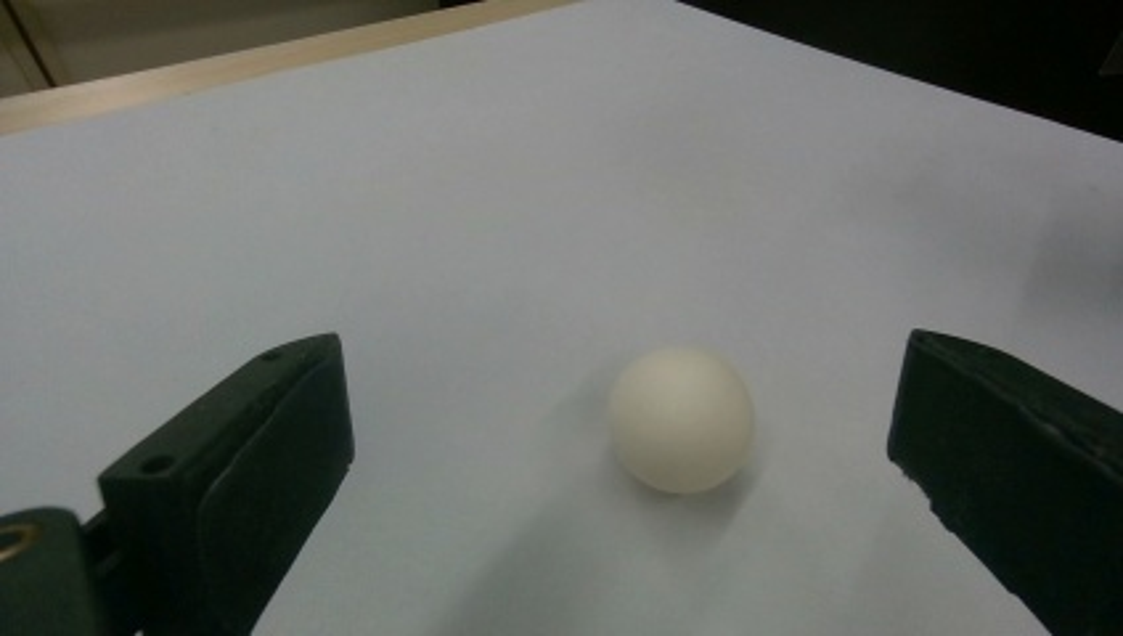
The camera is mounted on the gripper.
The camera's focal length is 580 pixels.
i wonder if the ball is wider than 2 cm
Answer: yes
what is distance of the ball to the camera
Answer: 13.9 cm
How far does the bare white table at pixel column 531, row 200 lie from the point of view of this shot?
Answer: 26.2 cm
